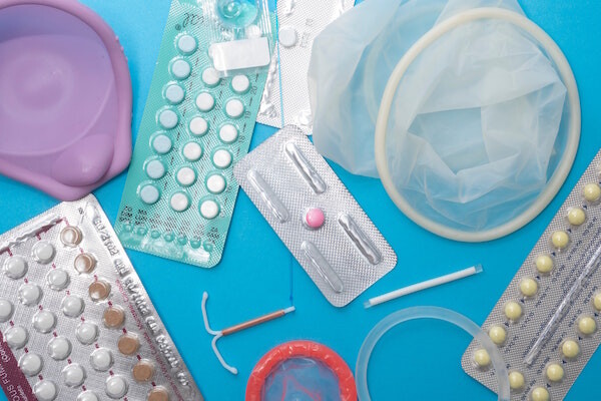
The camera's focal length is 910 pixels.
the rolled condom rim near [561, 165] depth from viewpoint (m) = 0.294
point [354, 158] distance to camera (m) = 0.296
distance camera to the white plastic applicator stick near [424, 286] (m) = 0.300
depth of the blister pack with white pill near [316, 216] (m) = 0.298
